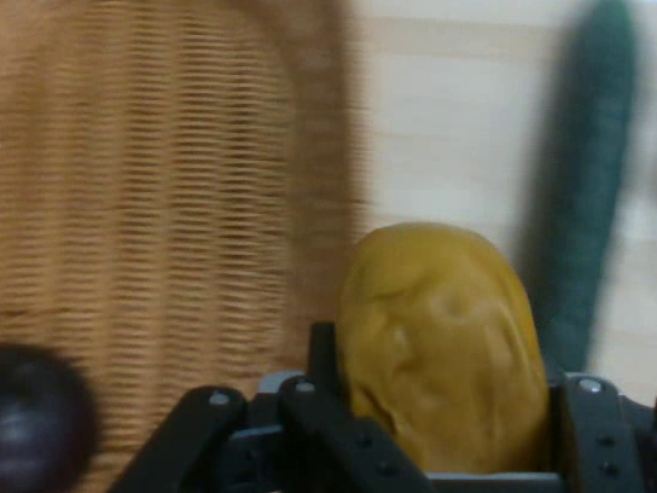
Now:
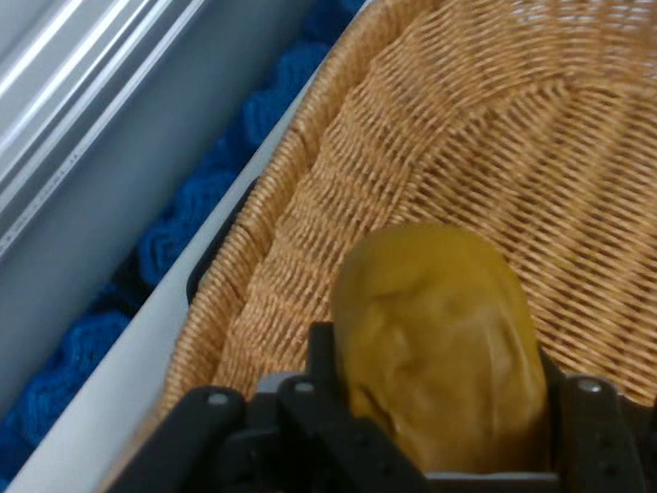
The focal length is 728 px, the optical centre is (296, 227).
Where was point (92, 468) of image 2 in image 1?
out of view
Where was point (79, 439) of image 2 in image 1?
out of view
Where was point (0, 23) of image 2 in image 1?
out of view
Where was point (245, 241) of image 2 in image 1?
out of view
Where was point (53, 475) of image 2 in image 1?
out of view
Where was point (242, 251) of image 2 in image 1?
out of view
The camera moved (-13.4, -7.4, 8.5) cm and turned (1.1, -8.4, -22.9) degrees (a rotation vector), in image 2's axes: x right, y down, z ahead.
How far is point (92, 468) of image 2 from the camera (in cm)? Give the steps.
Same point in image 1: out of view, so can't triangulate
Depth by eye ~ 33.4 cm
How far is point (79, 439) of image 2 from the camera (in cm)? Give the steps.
Same point in image 1: out of view, so can't triangulate
Depth by eye ~ 34.0 cm
